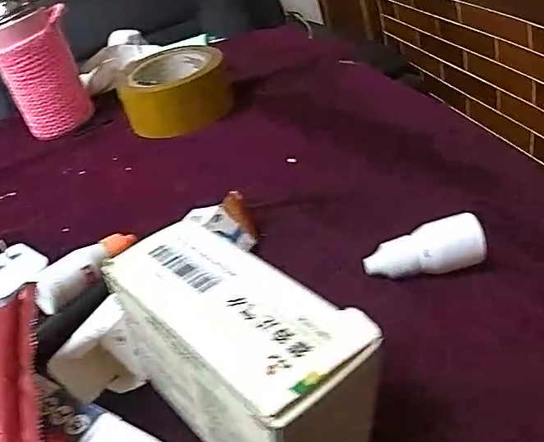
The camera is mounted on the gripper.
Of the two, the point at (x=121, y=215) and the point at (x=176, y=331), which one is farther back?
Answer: The point at (x=121, y=215).
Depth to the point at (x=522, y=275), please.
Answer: 9.7 inches.
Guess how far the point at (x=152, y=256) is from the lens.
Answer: 7.2 inches.
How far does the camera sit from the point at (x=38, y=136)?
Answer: 20.5 inches.
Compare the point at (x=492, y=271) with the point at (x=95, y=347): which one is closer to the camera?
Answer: The point at (x=95, y=347).
